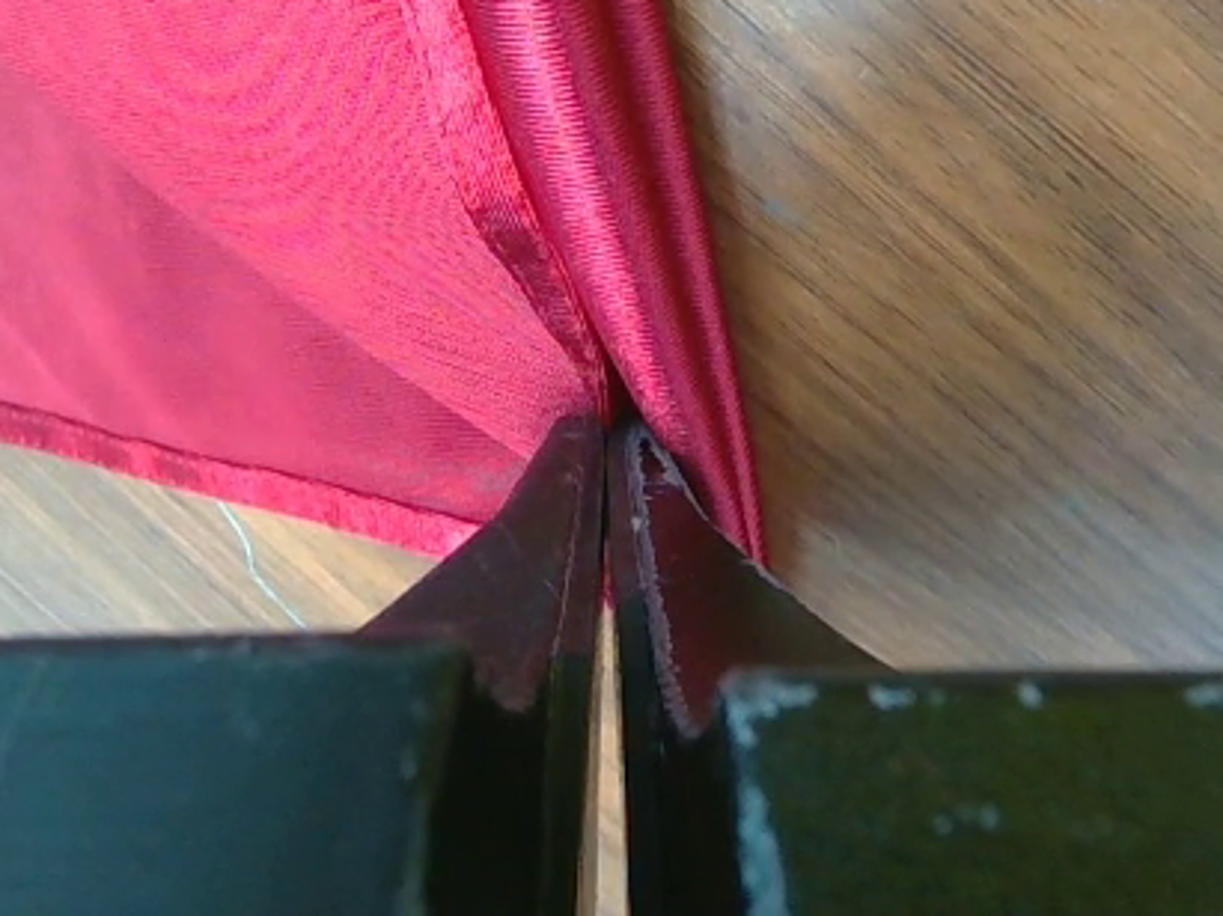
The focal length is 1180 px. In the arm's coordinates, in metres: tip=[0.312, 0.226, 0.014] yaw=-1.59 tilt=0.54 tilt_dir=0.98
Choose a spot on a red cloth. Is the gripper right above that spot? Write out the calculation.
Red cloth: at (156, 57)
Going straight down, the gripper lands at: (623, 421)
Gap right in the image ≈ -0.066 m
Gap up in the image ≈ 0.039 m
Image right, in the arm's axes = (cos(yaw), sin(yaw)) = (cos(-1.59), sin(-1.59)) = (-0.019, -1.000)
Image up, in the arm's axes = (-sin(yaw), cos(yaw)) = (1.000, -0.019)
Move = gap right × image right + gap up × image up = -0.066 × (-0.019, -1.000) + 0.039 × (1.000, -0.019) = (0.040, 0.065) m
Target = tip + move = (0.312, 0.226) + (0.040, 0.065) = (0.352, 0.291) m
Length of the move = √(0.040² + 0.065²) = 0.076 m
Lined up (within 0.02 m)? 0.076 ≥ 0.02, so no
